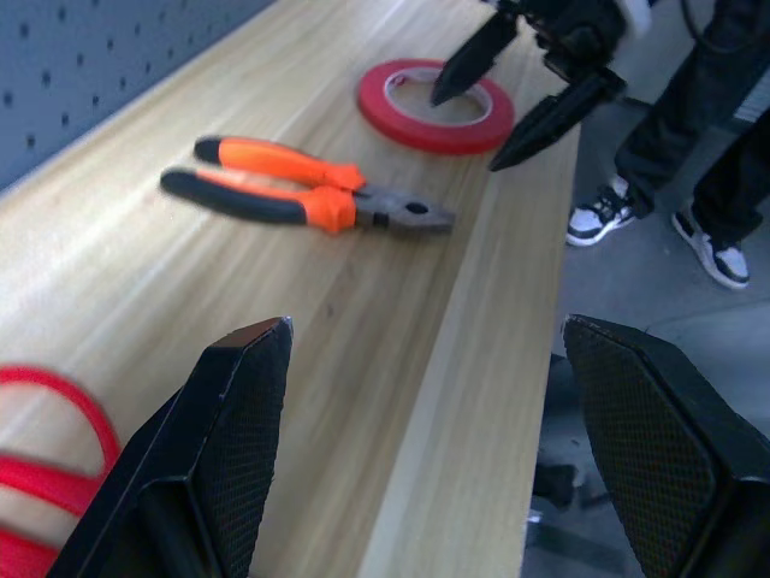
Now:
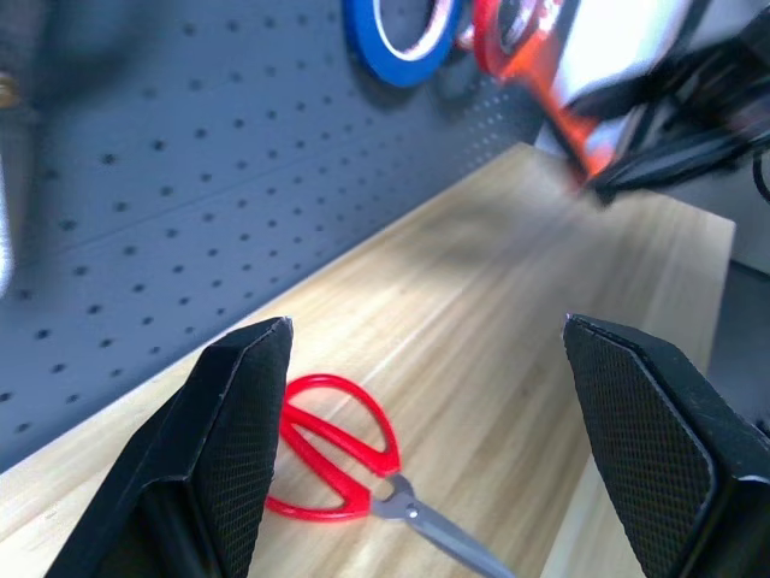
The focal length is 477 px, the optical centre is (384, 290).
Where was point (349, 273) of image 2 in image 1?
[59, 197]
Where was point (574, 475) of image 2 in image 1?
[396, 426]
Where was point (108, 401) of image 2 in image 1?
out of view
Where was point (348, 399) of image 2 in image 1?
[44, 403]
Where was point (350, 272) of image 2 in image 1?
[60, 195]
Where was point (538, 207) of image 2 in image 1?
[349, 51]
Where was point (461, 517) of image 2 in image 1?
hidden
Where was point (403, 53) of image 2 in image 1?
out of view
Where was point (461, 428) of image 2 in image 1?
hidden
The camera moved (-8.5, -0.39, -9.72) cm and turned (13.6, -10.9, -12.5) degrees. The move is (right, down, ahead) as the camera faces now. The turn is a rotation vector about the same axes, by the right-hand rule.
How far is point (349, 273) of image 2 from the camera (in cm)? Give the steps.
Match in image 1: (59, 197)
Lens distortion: small
Without the rotation = (59, 197) rotated by (-13.6, 10.9, 12.5) degrees = (197, 264)
Disparity in x = 197 - 349 = -152 px
Pixels from centre = 197 - 384 = -187 px
Depth = (focal length * move right - pixels from centre * move ahead) / disparity = (477 * (-8.5) - (-187) * (-9.72)) / (-152) = (-4054.5 - 1817.64) / (-152) = -5872.14 / (-152) = 38.6 cm
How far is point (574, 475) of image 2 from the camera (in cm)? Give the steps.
Match in image 1: (396, 426)
Lens distortion: small
Without the rotation = (396, 426) rotated by (-13.6, 10.9, 12.5) degrees = (447, 573)
Disparity in x = 447 - 574 = -127 px
Pixels from centre = 447 - 384 = 63 px
Depth = (focal length * move right - pixels from centre * move ahead) / disparity = (477 * (-8.5) - 63 * (-9.72)) / (-127) = (-4054.5 - (-612.36)) / (-127) = -3442.14 / (-127) = 27.1 cm
